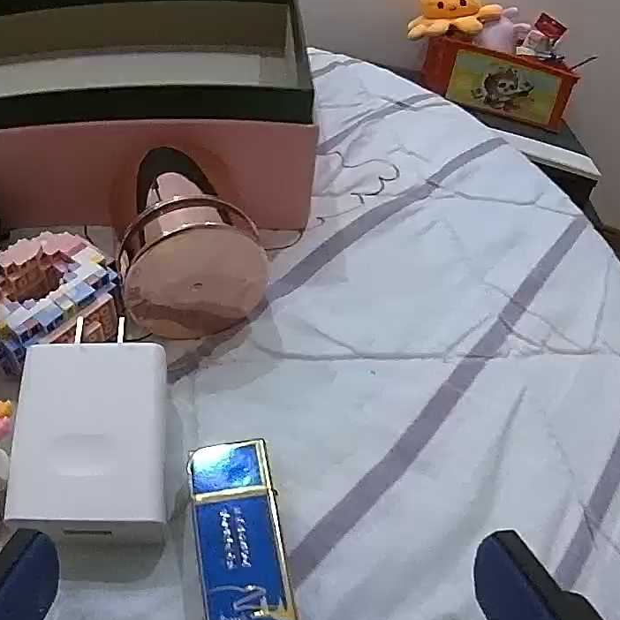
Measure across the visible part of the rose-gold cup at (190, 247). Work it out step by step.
Real size ≈ 4.5 cm
Edges: (125, 232), (268, 266)
Apparent size = √((268 - 125)² + (266 - 232)²) = 147 px
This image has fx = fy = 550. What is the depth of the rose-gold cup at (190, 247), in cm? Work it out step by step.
Depth = focal length · real size / apparent size = 550 · 4.5 / 147 = 16.8 cm
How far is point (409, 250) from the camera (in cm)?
20.4
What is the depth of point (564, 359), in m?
0.175
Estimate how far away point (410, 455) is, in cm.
14.8
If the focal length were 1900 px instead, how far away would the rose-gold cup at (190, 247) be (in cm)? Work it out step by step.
Depth = focal length · real size / apparent size = 1900 · 4.5 / 147 = 58.2 cm
